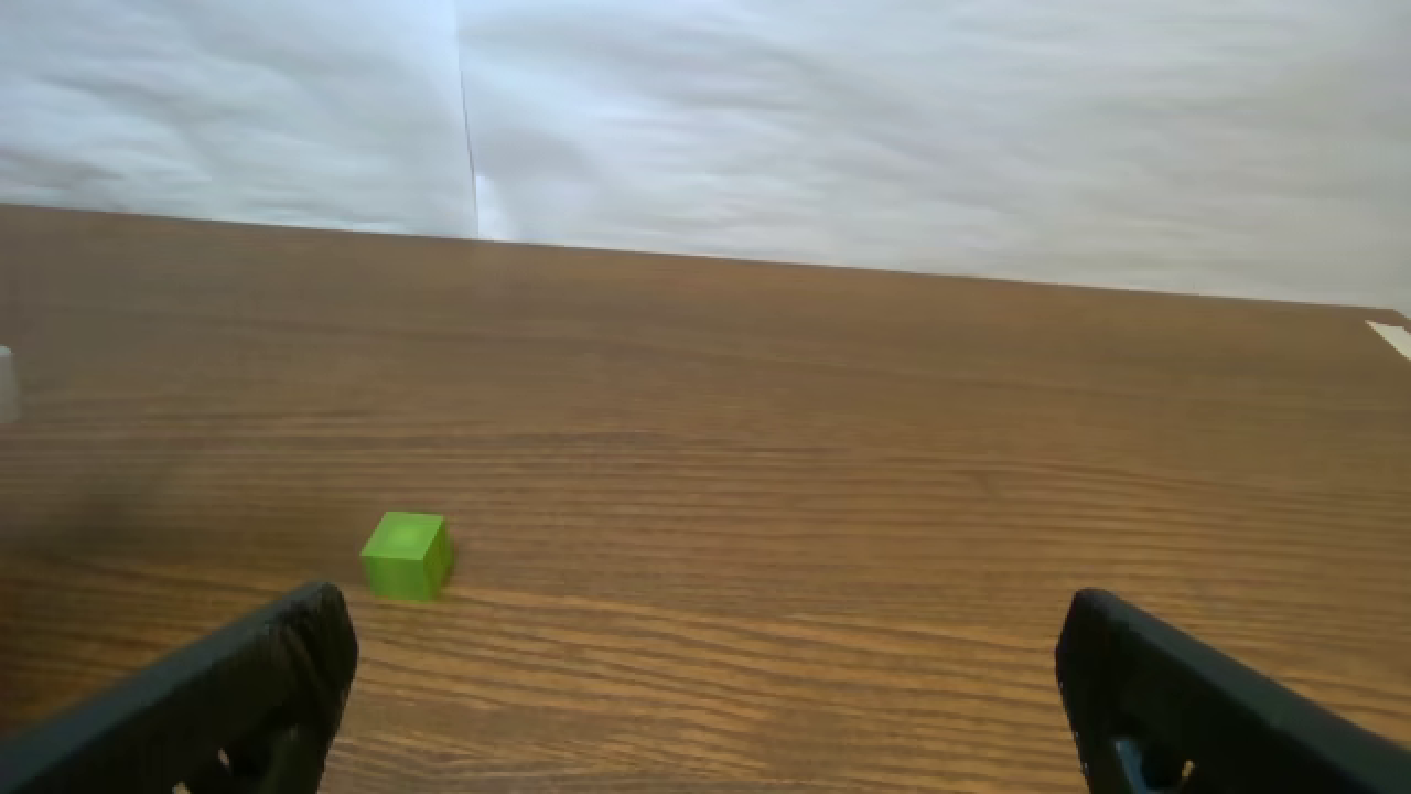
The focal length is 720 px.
Looking at this photo, what's the depth of the green cube? ~307 mm
Quick one: is the green cube under 20 mm wide? no
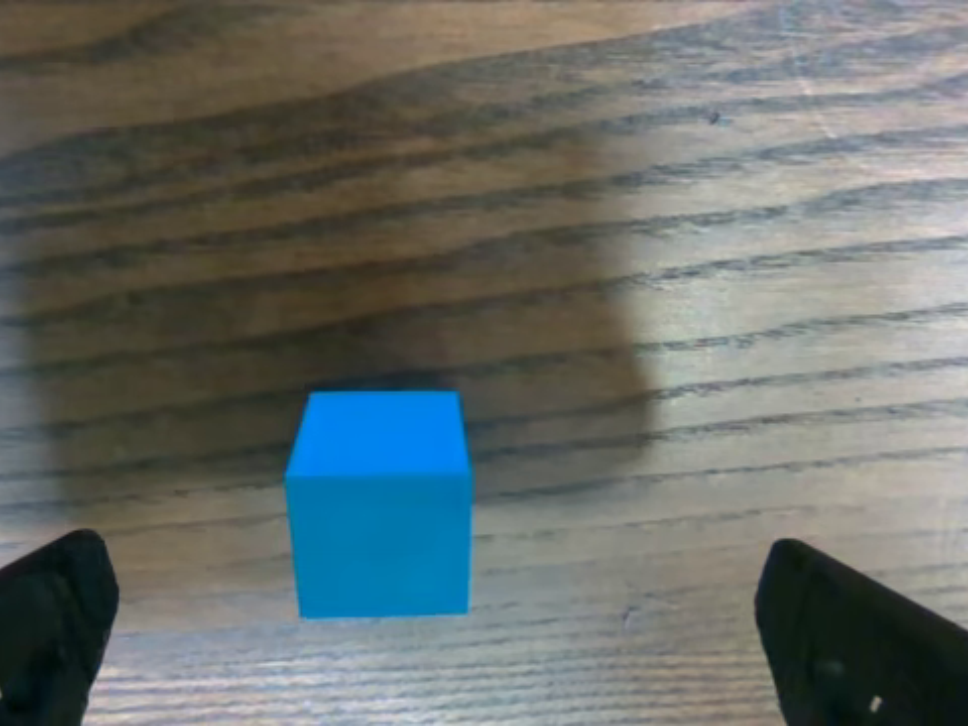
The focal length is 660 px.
Looking at this photo, what's the depth of the blue cube? ~91 mm
Quick one: is the blue cube under 60 mm wide? yes
